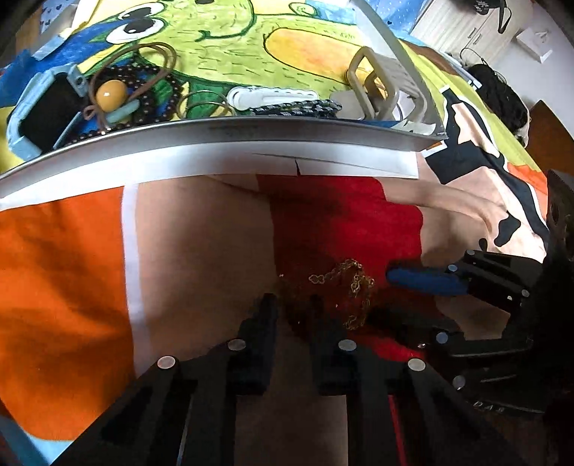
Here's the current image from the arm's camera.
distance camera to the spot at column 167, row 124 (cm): 7.9
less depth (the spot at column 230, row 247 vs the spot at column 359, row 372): spot at column 359, row 372
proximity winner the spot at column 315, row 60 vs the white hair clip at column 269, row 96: white hair clip at column 269, row 96
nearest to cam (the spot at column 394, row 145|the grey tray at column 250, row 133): grey tray at column 250, row 133
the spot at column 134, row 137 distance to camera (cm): 8.1
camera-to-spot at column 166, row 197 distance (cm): 10.6
